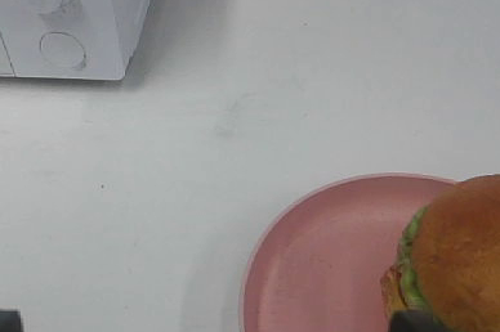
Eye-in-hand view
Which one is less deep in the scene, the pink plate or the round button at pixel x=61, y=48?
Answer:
The pink plate.
